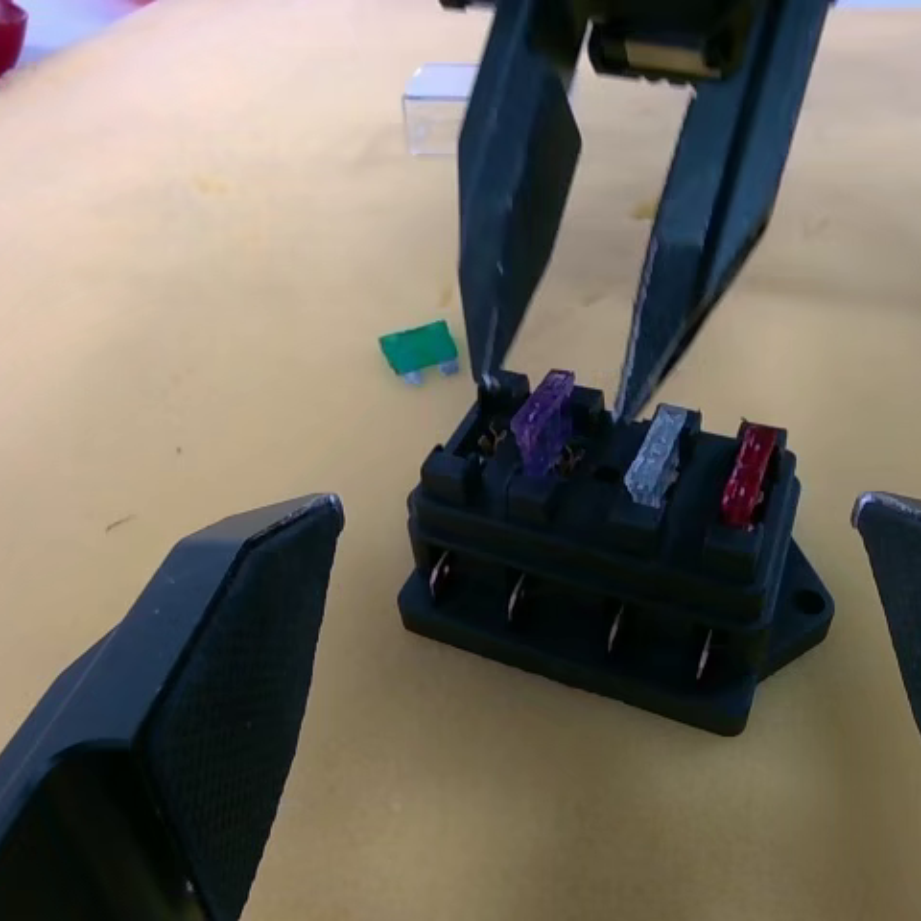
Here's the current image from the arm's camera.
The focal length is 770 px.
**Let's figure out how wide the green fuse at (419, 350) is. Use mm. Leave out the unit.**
13

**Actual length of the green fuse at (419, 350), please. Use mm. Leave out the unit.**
18

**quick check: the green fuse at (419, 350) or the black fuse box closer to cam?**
black fuse box

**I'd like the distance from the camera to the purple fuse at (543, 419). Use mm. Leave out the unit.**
128

